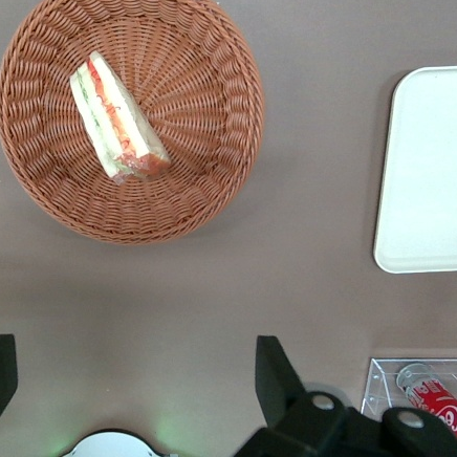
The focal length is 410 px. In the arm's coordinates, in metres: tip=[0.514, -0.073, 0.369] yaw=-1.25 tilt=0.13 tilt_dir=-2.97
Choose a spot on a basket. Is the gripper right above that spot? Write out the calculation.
Basket: at (179, 53)
Going straight down, the gripper lands at: (163, 170)
Offset right in the picture ≈ 0.020 m
Offset up in the picture ≈ 0.133 m
Picture right, in the arm's axes = (cos(yaw), sin(yaw)) = (cos(-1.25), sin(-1.25)) = (0.315, -0.949)
Picture up, in the arm's axes = (-sin(yaw), cos(yaw)) = (0.949, 0.315)
Move = offset right × picture right + offset up × picture up = 0.020 × (0.315, -0.949) + 0.133 × (0.949, 0.315) = (0.133, 0.023) m
Goal = tip + move = (0.514, -0.073) + (0.133, 0.023) = (0.647, -0.050) m
Distance to move = √(0.133² + 0.023²) = 0.135 m
Lined up (within 0.02 m)? 0.135 ≥ 0.02, so no
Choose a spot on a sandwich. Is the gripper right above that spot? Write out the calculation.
Sandwich: at (128, 147)
Going straight down, the gripper lands at: (163, 170)
Offset right in the picture ≈ -0.030 m
Offset up in the picture ≈ 0.044 m
Picture right, in the arm's axes = (cos(yaw), sin(yaw)) = (cos(-1.25), sin(-1.25)) = (0.315, -0.949)
Picture up, in the arm's axes = (-sin(yaw), cos(yaw)) = (0.949, 0.315)
Move = offset right × picture right + offset up × picture up = -0.030 × (0.315, -0.949) + 0.044 × (0.949, 0.315) = (0.032, 0.042) m
Goal = tip + move = (0.514, -0.073) + (0.032, 0.042) = (0.546, -0.031) m
Distance to move = √(0.032² + 0.042²) = 0.053 m
Lined up (within 0.02 m)? 0.053 ≥ 0.02, so no
